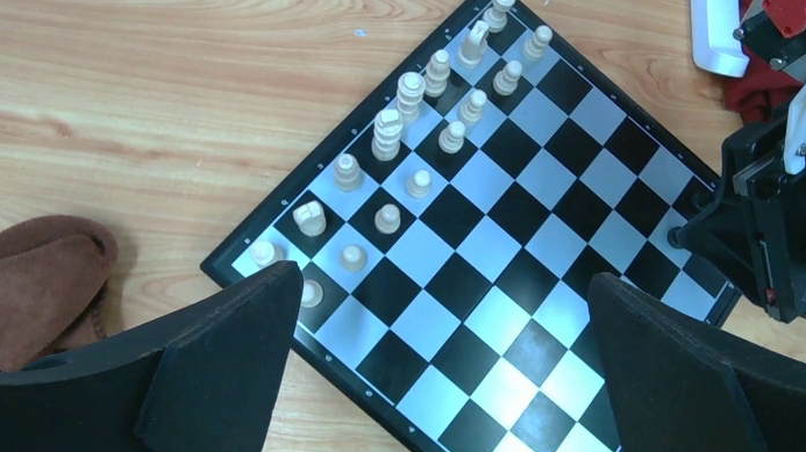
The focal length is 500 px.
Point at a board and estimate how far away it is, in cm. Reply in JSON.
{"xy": [444, 334], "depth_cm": 30.9}
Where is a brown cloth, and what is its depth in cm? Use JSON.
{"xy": [27, 287], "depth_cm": 25.8}
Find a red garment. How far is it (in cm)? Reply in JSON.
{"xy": [753, 90], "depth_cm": 36.7}
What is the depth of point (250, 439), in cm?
11.4
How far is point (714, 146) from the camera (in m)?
0.39
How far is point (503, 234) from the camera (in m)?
0.33
